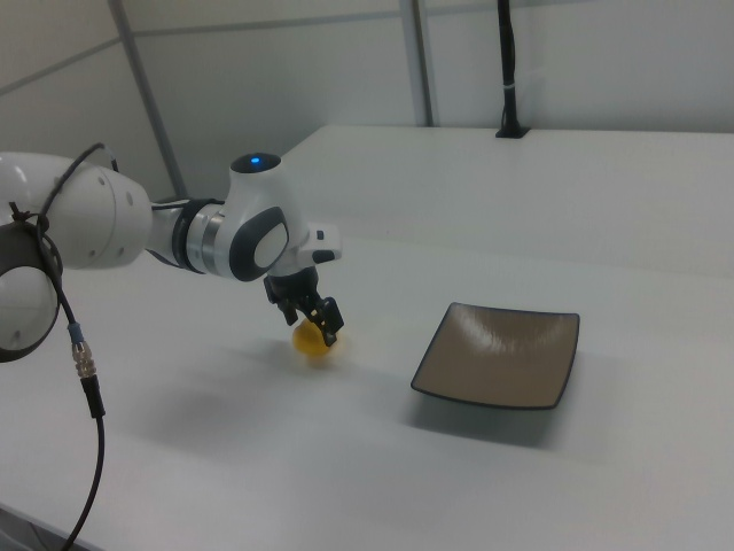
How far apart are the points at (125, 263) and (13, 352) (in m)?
0.20
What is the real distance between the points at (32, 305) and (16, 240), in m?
0.06
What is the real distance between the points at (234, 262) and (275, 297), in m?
0.28
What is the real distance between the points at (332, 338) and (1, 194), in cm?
60.8
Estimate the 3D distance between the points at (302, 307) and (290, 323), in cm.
10.4
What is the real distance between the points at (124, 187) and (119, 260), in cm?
7.5
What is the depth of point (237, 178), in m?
0.93
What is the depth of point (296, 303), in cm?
109.9
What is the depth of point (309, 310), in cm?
110.4
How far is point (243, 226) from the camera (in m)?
0.90
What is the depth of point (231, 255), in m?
0.90
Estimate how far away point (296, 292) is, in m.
1.06
